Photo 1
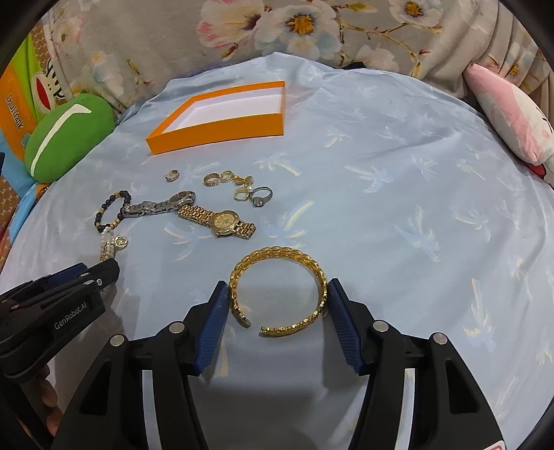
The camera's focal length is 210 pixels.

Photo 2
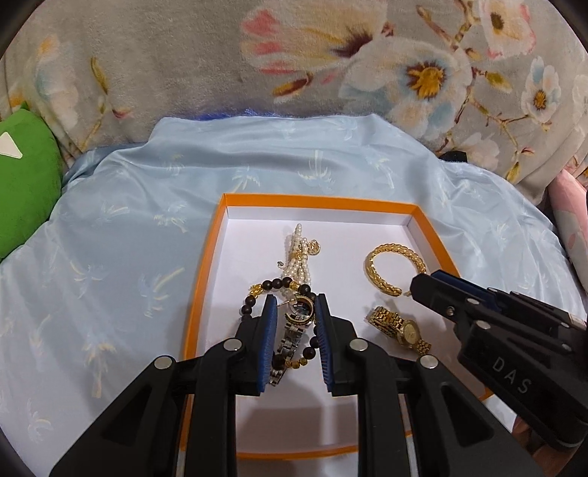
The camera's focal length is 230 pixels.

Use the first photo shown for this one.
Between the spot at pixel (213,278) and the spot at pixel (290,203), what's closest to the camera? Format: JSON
{"estimate": "spot at pixel (213,278)"}
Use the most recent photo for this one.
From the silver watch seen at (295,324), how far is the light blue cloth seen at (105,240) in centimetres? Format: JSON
{"estimate_cm": 20.7}
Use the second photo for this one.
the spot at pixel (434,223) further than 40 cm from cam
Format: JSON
{"estimate": false}
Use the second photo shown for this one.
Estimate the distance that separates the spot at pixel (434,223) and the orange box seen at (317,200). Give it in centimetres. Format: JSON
{"estimate_cm": 14.3}
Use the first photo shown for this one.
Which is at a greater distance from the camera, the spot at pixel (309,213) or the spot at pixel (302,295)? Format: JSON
{"estimate": "spot at pixel (309,213)"}
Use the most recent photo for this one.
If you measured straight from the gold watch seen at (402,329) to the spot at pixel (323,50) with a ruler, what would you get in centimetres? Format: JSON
{"estimate_cm": 31.6}
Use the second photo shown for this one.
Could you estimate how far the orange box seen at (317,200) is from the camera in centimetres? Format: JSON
{"estimate_cm": 22.0}
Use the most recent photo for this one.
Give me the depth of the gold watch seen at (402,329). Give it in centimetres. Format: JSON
{"estimate_cm": 14.9}
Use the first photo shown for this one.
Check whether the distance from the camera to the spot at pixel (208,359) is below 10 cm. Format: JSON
{"estimate": true}
